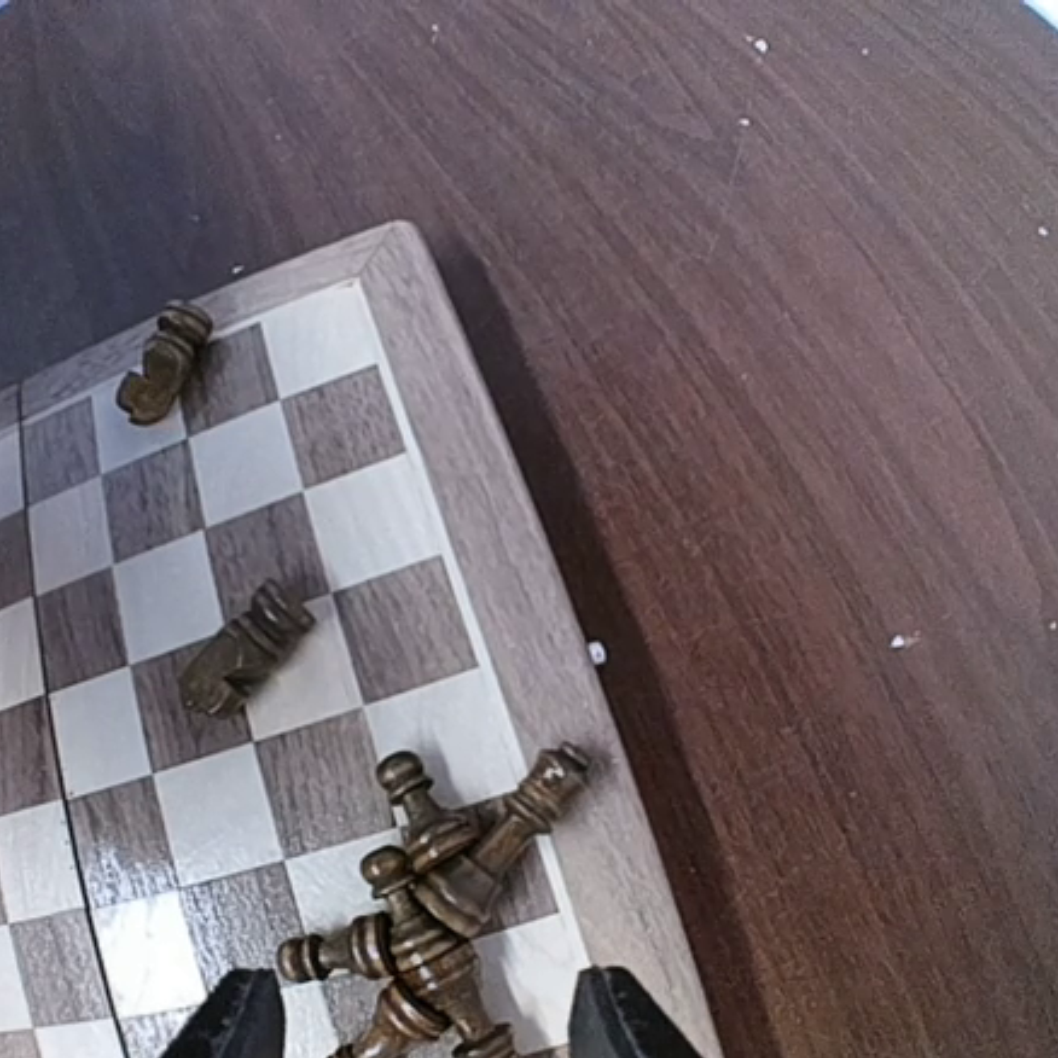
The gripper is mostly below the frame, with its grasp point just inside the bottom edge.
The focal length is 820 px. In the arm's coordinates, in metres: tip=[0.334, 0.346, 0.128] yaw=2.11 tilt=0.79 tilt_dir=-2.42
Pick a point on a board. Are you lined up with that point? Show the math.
Board: pixel (107, 846)
Spot straight below the gripper: (496, 946)
Gap right in the picture ≈ -0.102 m
Gap up in the picture ≈ 0.021 m
Picture right, in the arm's axes = (cos(yaw), sin(yaw)) = (cos(2.11), sin(2.11)) = (-0.513, 0.858)
Picture up, in the arm's axes = (-sin(yaw), cos(yaw)) = (-0.858, -0.513)
Move = gap right · picture right + gap up · picture up = -0.102 · (-0.513, 0.858) + 0.021 · (-0.858, -0.513) = (0.034, -0.098) m
Target = tip + move = (0.334, 0.346) + (0.034, -0.098) = (0.368, 0.248) m
Distance to move = √(0.034² + (-0.098)²) = 0.104 m
Lined up (within 0.02 m)? 0.104 ≥ 0.02, so no
